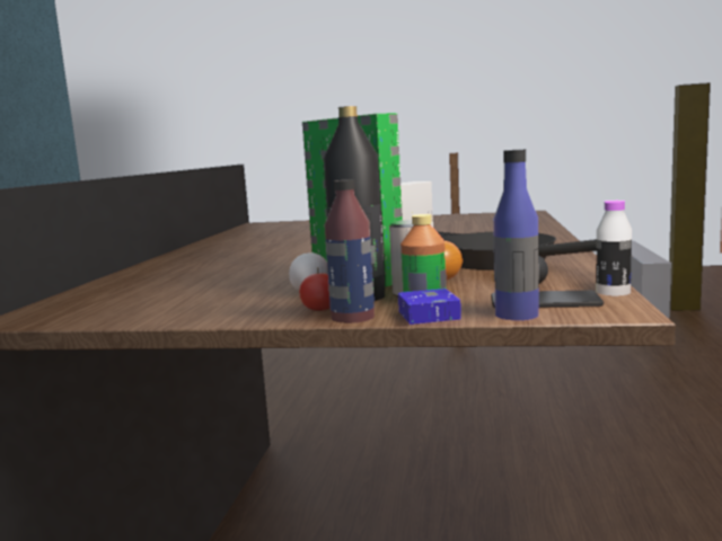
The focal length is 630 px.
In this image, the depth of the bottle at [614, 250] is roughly 95.9 cm.
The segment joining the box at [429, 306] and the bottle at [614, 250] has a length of 30.9 cm.
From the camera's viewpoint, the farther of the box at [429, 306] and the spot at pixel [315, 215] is the spot at pixel [315, 215].
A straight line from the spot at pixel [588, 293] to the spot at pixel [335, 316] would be 38.5 cm long.
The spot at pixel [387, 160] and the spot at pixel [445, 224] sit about 85.3 cm from each other.
